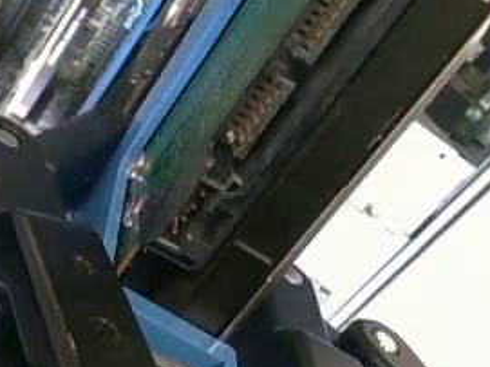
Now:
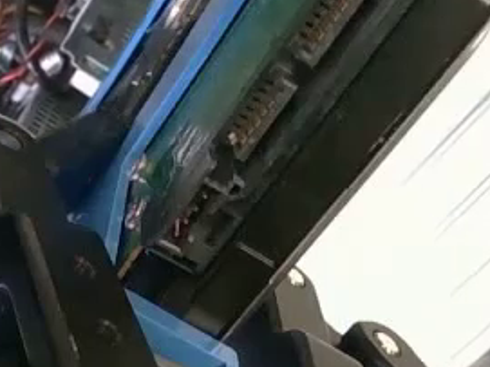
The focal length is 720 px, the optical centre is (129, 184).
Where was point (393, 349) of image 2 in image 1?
on the gripper
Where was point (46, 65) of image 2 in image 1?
out of view
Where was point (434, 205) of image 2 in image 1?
out of view
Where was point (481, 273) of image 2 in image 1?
out of view
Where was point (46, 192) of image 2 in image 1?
on the gripper
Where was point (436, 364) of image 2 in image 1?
out of view
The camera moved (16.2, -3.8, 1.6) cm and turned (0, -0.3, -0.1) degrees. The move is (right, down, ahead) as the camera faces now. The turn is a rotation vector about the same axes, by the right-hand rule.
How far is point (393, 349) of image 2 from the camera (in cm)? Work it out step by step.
Match in image 1: it moves with the camera, so can't triangulate
Estimated depth ~ 11.9 cm
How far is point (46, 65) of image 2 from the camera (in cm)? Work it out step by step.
Match in image 1: out of view, so can't triangulate
Estimated depth ~ 34.4 cm
